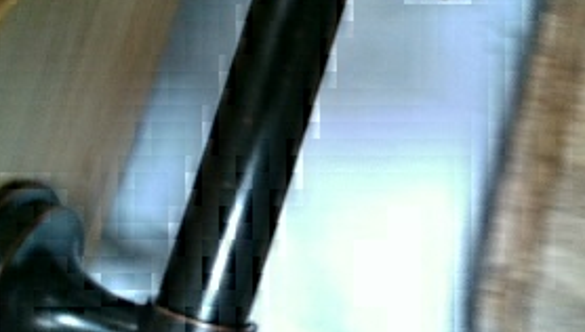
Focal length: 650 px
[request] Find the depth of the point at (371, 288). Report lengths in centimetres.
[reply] 25.4
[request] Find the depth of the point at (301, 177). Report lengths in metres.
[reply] 0.264
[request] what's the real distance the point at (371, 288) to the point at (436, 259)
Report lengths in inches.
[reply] 1.1
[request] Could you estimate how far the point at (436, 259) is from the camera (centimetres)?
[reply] 25.3
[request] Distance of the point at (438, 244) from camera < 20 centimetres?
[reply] No
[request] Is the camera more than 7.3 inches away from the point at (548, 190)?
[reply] Yes
